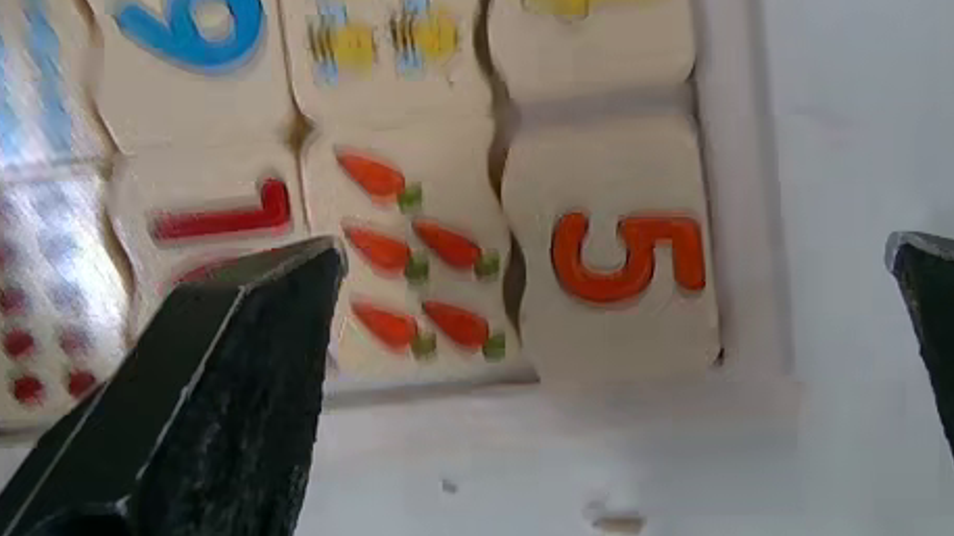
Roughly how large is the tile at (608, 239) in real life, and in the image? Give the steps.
Physical size ~ 3.8 cm
Endpoints: (595, 124), (625, 377)
Apparent size = sqrt((625 - 595)**2 + (377 - 124)**2) = 255 px
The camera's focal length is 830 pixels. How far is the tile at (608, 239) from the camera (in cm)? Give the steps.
Depth = focal length * physical size / apparent size = 830 * 3.8 / 255 = 12.4 cm
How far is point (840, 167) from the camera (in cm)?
11.8
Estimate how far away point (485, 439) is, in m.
0.126
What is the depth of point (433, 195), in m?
0.118
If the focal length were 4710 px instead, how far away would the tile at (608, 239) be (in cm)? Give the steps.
Depth = focal length * physical size / apparent size = 4710 * 3.8 / 255 = 70.2 cm
